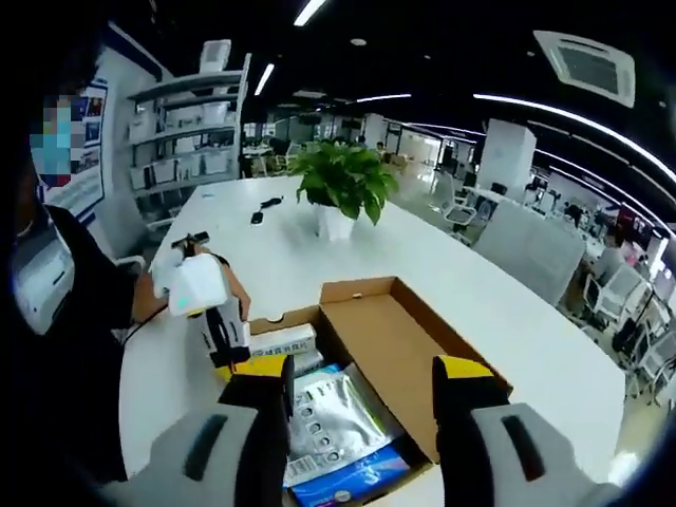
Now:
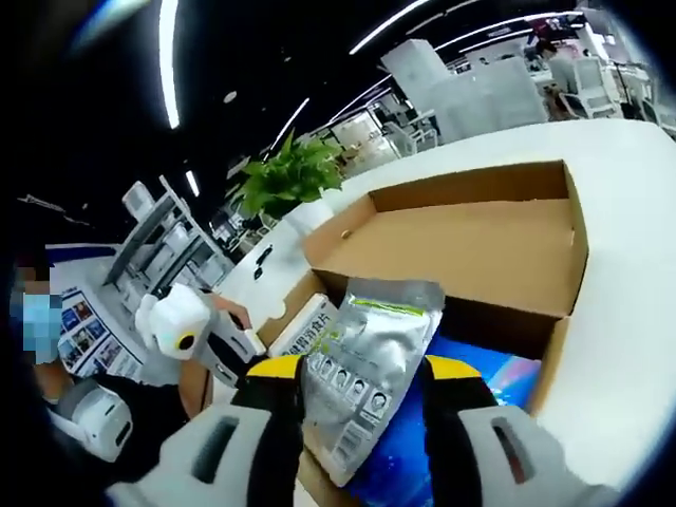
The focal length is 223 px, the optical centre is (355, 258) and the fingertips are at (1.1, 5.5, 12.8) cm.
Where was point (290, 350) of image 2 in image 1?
[267, 351]
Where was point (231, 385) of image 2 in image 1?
[207, 350]
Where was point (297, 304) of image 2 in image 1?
[291, 322]
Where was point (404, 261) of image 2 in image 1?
[381, 367]
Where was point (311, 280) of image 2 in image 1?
[313, 312]
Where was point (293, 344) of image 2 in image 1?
[271, 349]
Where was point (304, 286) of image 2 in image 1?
[305, 314]
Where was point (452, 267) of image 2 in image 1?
[402, 398]
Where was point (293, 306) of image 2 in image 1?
[287, 321]
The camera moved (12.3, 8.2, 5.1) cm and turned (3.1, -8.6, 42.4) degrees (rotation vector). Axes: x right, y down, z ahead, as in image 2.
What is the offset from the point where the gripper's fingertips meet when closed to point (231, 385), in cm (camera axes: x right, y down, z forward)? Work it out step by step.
In image 1: (207, 350)
Lens distortion: too large to triangulate
Depth by eye: about 20.1 cm
Right of the camera: about -14.6 cm
Down from the camera: about 15.0 cm
Offset = (right, down, depth) - fingertips = (-14.6, 15.0, 20.1) - (1.1, 5.5, 12.8) = (-15.7, 9.5, 7.3) cm
Would closing now pinch that exact spot? no
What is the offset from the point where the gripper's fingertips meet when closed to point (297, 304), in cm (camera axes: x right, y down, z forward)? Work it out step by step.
In image 1: (291, 322)
Lens distortion: small
Corrected for the turn = (291, 322) rotated by (-3.1, 8.6, -42.4) degrees = (386, 348)
Shift in x = 386 - 297 = 89 px
Pixels from centre = 386 - 355 = 31 px
Depth = (focal length * move right - pixels from centre * move ahead) / shift = (223 * 12.3 - 31 * 5.1) / 89 = (2742.9 - 158.1) / 89 = 2584.8 / 89 = 29.0 cm
Right of the camera: about -7.9 cm
Down from the camera: about 6.3 cm
Offset = (right, down, depth) - fingertips = (-7.9, 6.3, 29.0) - (1.1, 5.5, 12.8) = (-9.0, 0.8, 16.2) cm
Would closing now pinch that exact spot? no
